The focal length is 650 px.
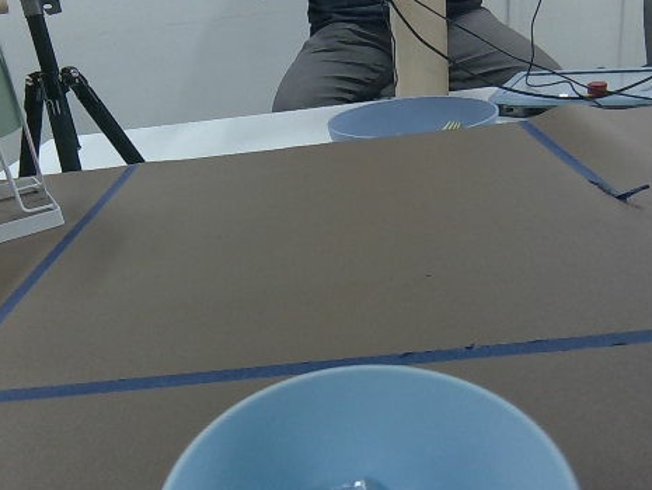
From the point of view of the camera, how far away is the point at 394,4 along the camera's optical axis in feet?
3.844

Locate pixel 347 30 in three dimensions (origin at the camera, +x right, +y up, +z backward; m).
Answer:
(0.048, 0.495, -1.520)

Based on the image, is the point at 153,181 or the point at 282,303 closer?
the point at 282,303

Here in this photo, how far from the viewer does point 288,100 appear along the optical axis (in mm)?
1397

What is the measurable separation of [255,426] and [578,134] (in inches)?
21.14

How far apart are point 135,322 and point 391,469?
244mm

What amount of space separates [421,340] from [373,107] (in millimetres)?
570

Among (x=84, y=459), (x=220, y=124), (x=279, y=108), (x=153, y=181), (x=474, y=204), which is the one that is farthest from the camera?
(x=279, y=108)

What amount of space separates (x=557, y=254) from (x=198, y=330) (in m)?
0.211

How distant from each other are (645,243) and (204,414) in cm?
27.3

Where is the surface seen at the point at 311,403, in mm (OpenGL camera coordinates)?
(-3, -38, -154)

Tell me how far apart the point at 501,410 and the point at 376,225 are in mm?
325

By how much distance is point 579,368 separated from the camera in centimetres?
28.4

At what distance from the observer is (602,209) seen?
43.9cm

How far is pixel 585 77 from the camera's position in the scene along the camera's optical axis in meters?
1.145

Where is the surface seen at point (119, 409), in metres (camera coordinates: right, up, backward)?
(-0.093, -0.074, -0.292)

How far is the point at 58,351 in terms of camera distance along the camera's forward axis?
13.60 inches

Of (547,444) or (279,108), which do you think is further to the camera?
(279,108)

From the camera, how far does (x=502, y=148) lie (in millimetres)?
594

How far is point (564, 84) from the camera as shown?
3.626ft

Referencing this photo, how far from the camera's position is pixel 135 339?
349mm

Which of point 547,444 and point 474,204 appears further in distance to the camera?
point 474,204

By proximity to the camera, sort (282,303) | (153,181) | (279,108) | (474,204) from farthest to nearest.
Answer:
(279,108) → (153,181) → (474,204) → (282,303)
